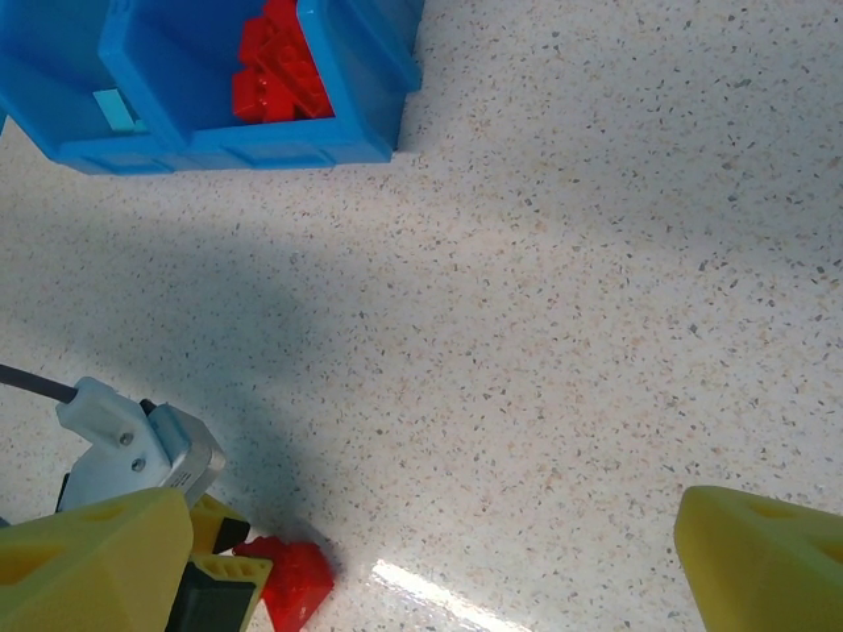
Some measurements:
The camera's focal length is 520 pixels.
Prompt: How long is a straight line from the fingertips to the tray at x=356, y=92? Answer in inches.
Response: 9.8

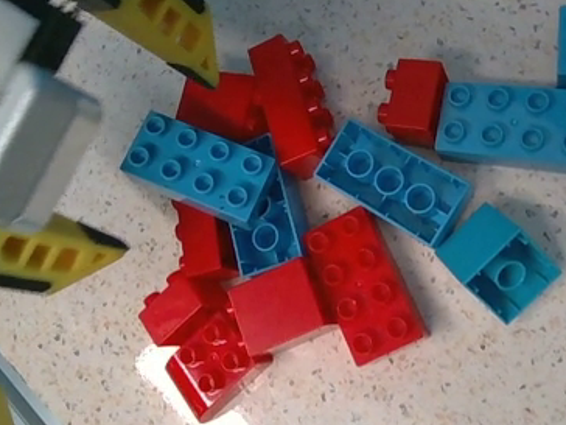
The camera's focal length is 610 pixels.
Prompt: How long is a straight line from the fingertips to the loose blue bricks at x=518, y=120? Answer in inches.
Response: 7.7

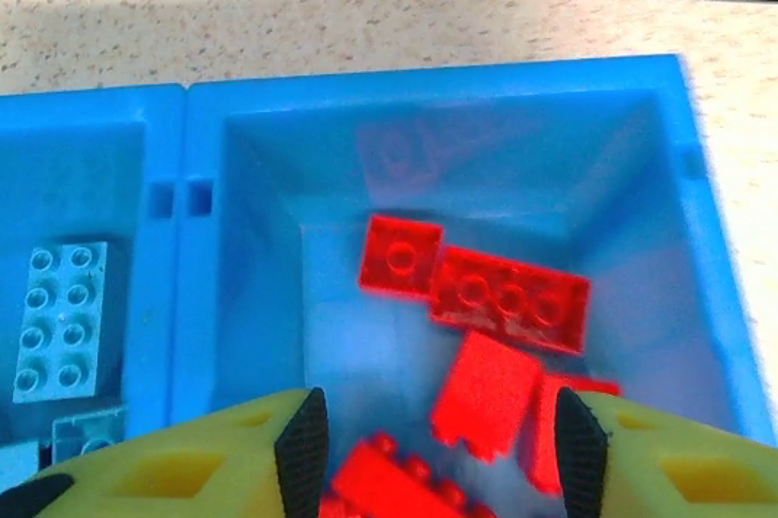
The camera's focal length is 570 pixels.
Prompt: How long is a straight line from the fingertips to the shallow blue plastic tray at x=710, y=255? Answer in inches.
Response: 4.0

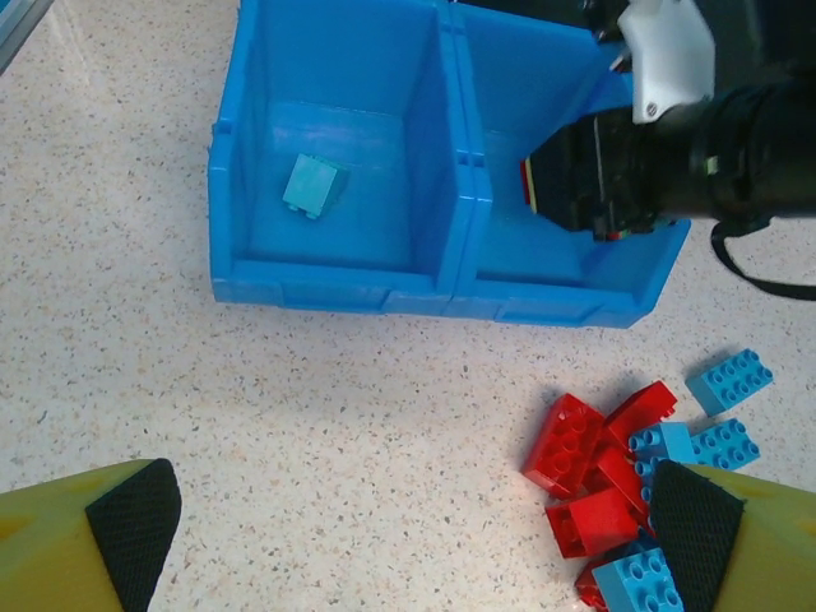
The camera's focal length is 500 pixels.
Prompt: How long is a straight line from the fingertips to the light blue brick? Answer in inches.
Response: 12.6

